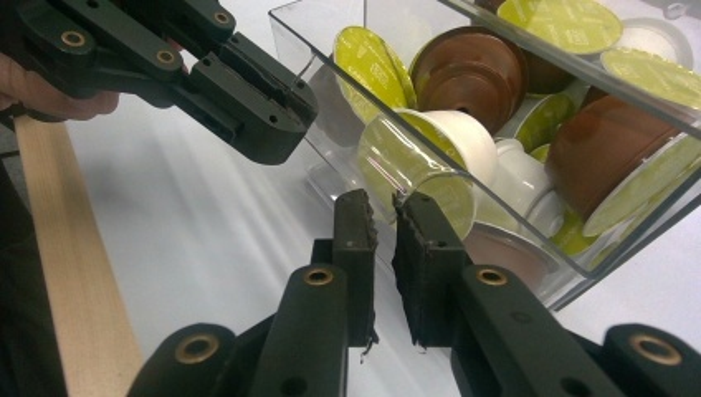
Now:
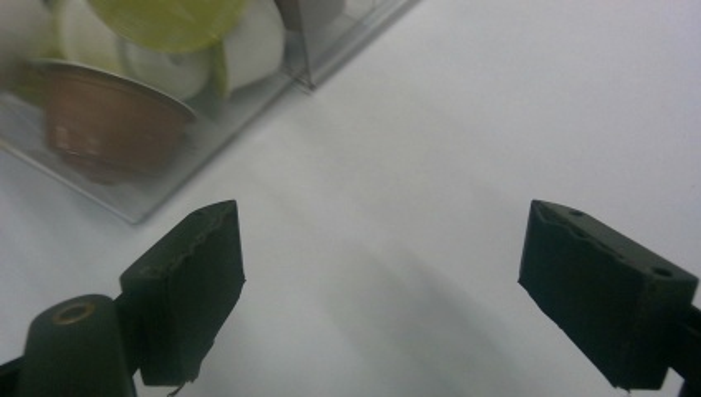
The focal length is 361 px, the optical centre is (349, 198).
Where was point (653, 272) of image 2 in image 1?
on the gripper
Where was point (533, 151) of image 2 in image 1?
out of view
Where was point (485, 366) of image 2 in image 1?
out of view
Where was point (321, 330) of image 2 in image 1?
out of view
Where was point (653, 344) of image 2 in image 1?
on the gripper
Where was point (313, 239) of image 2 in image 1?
out of view
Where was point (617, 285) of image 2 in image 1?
on the gripper
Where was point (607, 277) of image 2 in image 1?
on the gripper
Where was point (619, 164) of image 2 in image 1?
out of view
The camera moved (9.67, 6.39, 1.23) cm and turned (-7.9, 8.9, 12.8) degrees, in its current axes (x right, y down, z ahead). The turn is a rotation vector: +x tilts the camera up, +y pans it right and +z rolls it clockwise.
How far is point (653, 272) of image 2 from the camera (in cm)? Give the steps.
Same point in image 1: it moves with the camera, so can't triangulate
Depth by eye ≈ 6.2 cm
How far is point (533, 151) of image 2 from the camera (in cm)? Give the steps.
Same point in image 1: out of view, so can't triangulate
Depth by eye ≈ 16.1 cm
